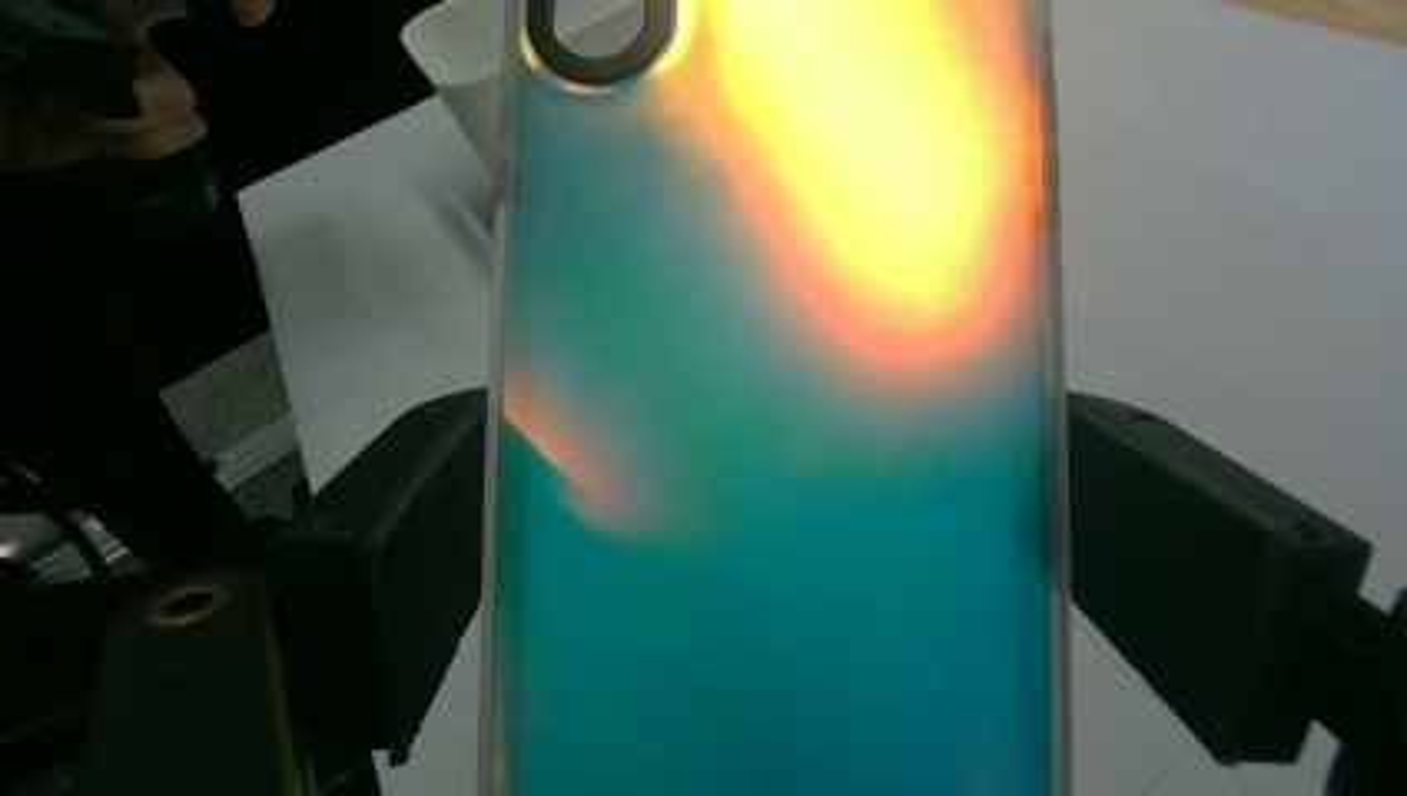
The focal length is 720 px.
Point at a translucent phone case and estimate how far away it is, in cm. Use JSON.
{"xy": [774, 601], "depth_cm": 7.7}
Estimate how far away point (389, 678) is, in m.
0.06
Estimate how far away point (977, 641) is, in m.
0.08
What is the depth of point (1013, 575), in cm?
7.7
